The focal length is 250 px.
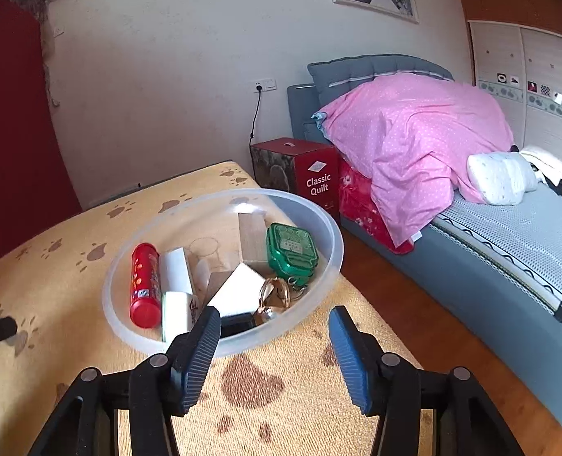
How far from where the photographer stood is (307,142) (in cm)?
143.6

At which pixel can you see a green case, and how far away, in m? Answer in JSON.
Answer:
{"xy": [291, 249], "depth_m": 0.214}

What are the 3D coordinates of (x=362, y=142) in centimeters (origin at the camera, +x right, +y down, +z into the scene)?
(40.4, -43.0, 117.0)

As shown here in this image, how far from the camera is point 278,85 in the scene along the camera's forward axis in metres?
1.548

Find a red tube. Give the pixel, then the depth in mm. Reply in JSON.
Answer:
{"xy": [145, 285], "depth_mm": 183}

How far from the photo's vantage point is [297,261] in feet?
0.662

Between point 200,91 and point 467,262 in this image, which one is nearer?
point 467,262

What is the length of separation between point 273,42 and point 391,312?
1.763 meters

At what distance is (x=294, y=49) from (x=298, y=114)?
1.667 feet

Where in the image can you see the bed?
[521,244]

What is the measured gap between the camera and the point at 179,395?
0.194 feet

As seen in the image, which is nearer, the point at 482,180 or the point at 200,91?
the point at 482,180

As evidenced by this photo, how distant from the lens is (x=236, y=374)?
0.149 m

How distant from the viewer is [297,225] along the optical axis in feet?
0.965

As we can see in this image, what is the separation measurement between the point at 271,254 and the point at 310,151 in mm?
1137

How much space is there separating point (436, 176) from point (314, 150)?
0.634 metres

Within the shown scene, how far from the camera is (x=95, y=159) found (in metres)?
1.252

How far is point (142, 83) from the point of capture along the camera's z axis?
119.8 cm

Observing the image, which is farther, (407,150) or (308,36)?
(308,36)

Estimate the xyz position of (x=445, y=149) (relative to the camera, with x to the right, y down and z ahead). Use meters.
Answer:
(0.657, -0.326, 0.826)
